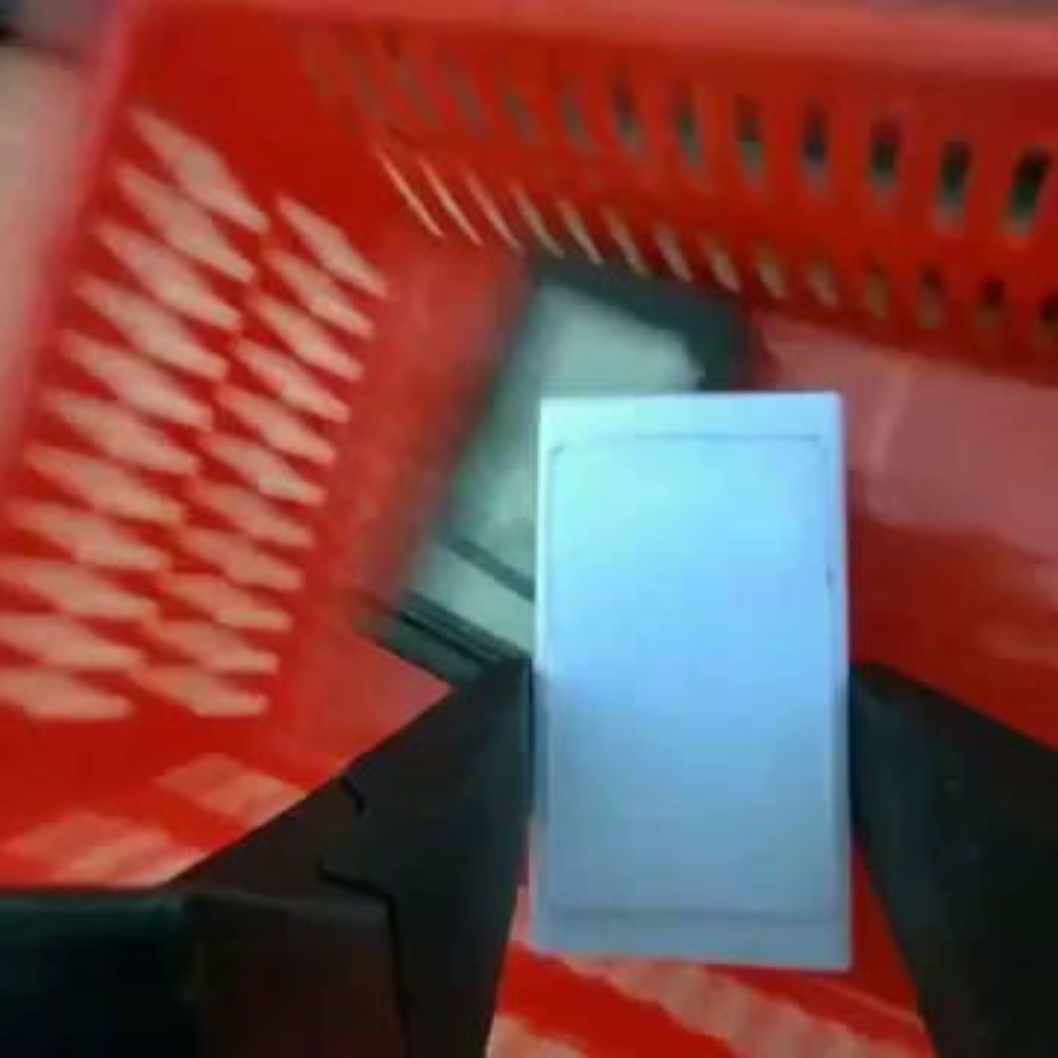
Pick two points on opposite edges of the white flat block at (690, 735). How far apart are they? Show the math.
True span ≈ 6.1 cm
Endpoints: (690, 395), (690, 959)
Span in the image = 959 − 395 = 564 px
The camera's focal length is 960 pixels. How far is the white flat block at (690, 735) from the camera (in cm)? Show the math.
Depth = focal length × true span / span in the image = 960 × 6.1 / 564 = 10.4 cm
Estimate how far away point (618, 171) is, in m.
0.115
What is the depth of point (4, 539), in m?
0.113
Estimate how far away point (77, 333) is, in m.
0.114
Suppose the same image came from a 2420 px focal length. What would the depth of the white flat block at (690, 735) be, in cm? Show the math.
Depth = focal length × true span / span in the image = 2420 × 6.1 / 564 = 26.2 cm
